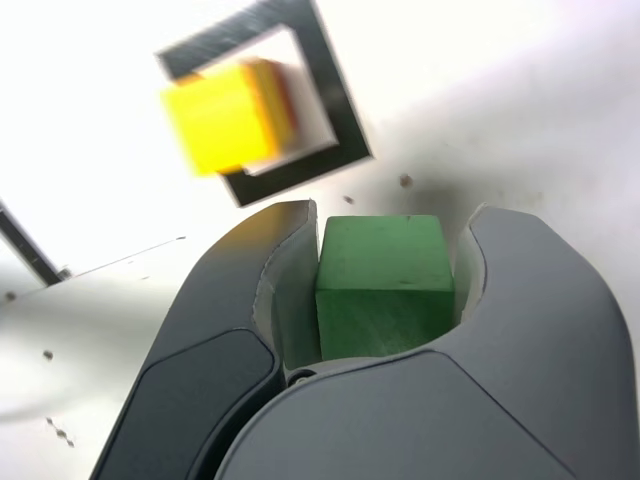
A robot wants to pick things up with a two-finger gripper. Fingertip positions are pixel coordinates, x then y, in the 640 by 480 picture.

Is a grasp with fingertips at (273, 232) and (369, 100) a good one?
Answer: No

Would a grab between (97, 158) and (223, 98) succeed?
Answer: No

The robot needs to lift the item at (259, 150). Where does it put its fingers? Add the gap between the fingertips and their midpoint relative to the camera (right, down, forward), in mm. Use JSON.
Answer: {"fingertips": [[157, 64], [308, 170]], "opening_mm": 87, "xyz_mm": [-40, -59, 191]}

